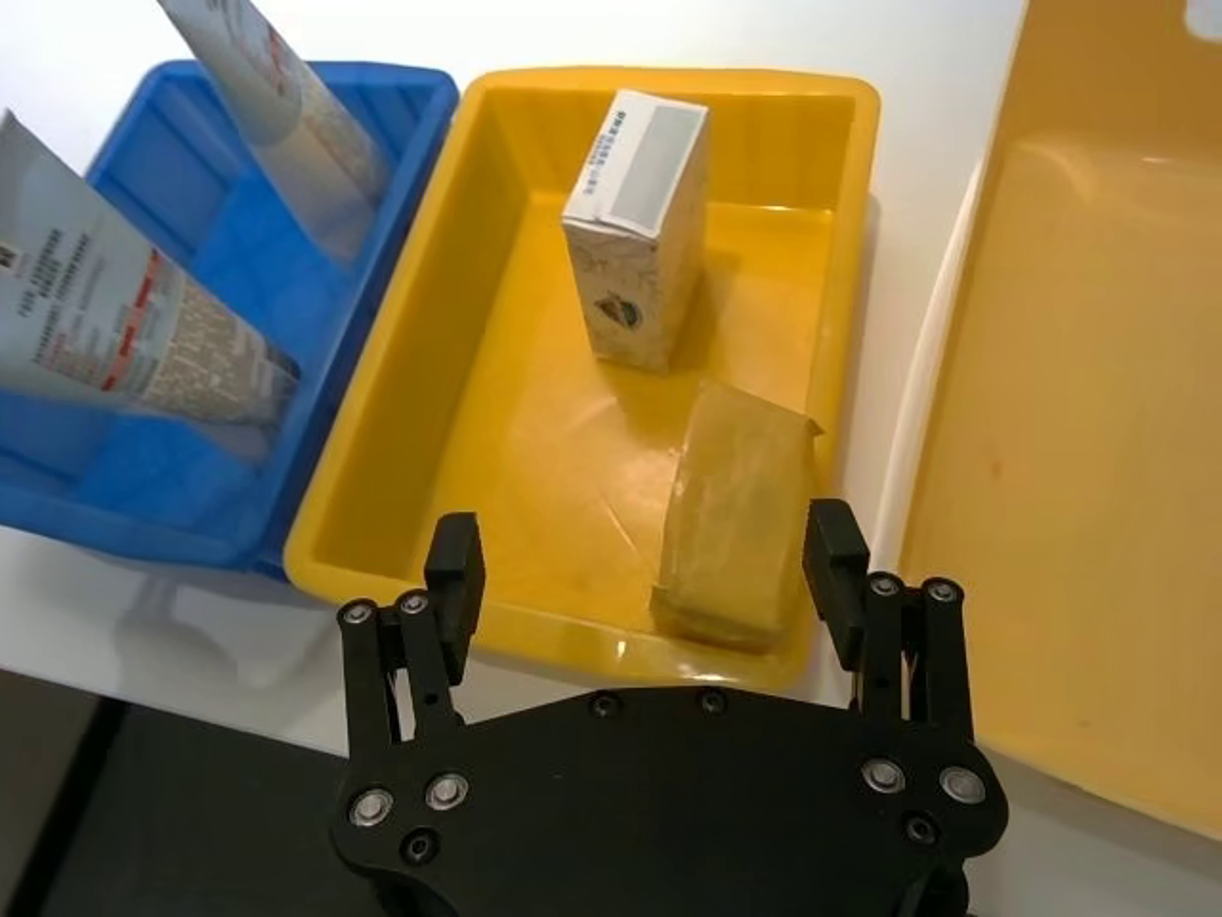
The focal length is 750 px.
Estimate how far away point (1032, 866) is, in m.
0.261
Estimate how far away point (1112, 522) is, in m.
0.294
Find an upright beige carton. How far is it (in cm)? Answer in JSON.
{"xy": [640, 230], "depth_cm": 25.2}
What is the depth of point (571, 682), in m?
0.305
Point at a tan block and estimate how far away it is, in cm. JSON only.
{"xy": [736, 505], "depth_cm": 20.5}
